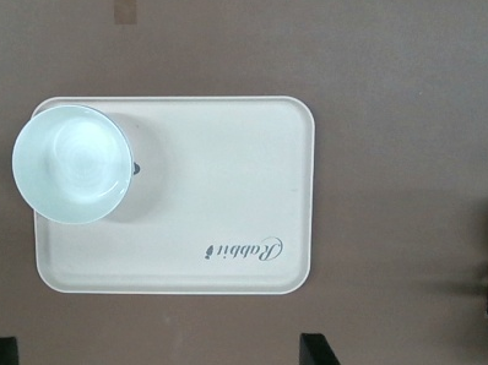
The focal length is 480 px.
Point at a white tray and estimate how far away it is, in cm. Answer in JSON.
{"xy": [224, 180], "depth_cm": 52.1}
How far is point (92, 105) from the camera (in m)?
0.512
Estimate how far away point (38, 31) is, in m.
0.504
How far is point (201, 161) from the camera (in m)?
0.519
